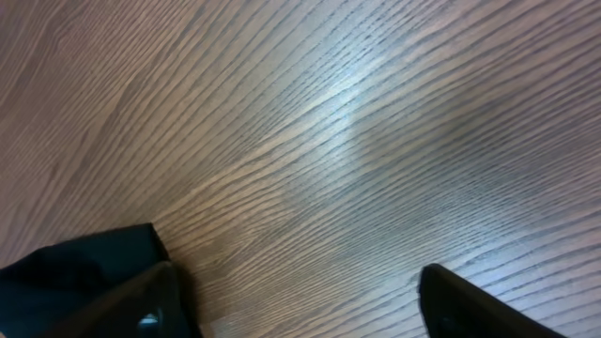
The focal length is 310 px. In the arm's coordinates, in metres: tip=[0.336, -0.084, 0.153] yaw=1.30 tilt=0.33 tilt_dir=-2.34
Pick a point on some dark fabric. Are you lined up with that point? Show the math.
Dark fabric: pixel (57, 280)
Where the gripper would land: (356, 159)
Gap right in the picture: about -0.326 m
Gap up in the picture: about -0.162 m
Picture right, in the arm's axes = (cos(yaw), sin(yaw)) = (cos(1.30), sin(1.30)) = (0.267, 0.964)
Picture up, in the arm's axes = (-sin(yaw), cos(yaw)) = (-0.964, 0.267)
Move = gap right * picture right + gap up * picture up = -0.326 * (0.267, 0.964) + (-0.162) * (-0.964, 0.267) = (0.069, -0.358) m
New position = tip + move = (0.336, -0.084) + (0.069, -0.358) = (0.405, -0.442) m
Distance to move = sqrt(0.069^2 + (-0.358)^2) = 0.365 m
Lined up (within 0.02 m)? 0.365 >= 0.02, so no
